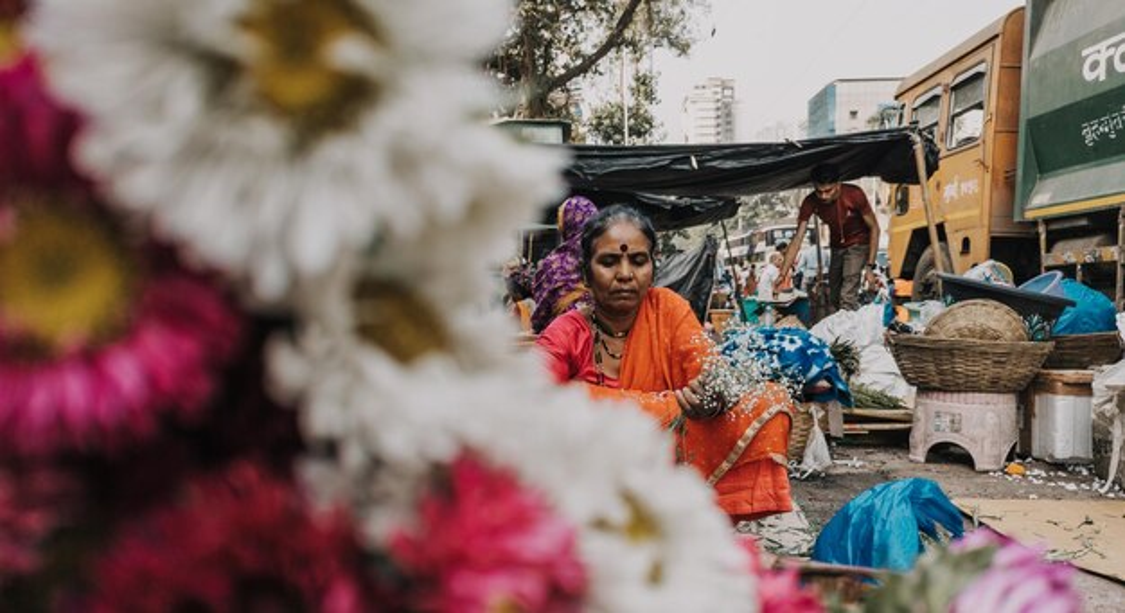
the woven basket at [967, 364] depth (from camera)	12.6 ft
